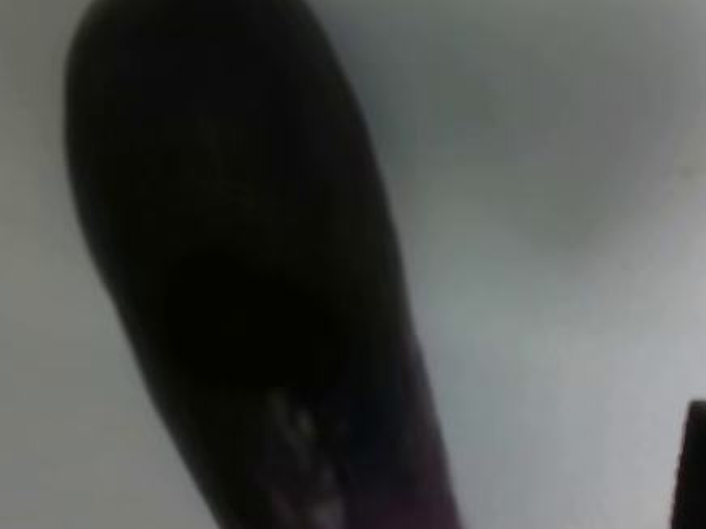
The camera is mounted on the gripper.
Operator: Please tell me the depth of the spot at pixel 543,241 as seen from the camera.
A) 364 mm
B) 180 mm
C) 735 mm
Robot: B
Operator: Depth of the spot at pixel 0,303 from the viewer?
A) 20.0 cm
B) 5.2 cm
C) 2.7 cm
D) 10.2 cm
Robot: A
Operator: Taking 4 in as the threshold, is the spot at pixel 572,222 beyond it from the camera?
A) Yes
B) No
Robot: A
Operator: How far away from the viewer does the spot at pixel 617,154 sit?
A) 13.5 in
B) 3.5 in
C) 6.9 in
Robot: C
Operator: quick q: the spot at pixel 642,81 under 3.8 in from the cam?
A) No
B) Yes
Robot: A
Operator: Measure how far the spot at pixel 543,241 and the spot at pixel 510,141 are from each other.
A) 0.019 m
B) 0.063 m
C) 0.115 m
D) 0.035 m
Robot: A
